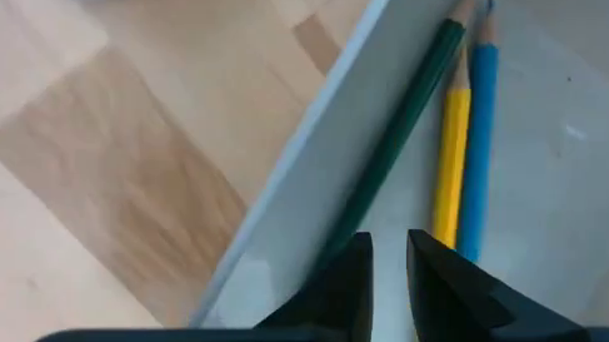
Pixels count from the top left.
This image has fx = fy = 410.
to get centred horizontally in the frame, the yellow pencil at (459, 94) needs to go left.
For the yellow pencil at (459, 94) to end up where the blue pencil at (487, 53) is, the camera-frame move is 0.9cm right, 1.3cm up and 0.0cm back.
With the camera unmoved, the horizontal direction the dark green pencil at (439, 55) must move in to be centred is left.
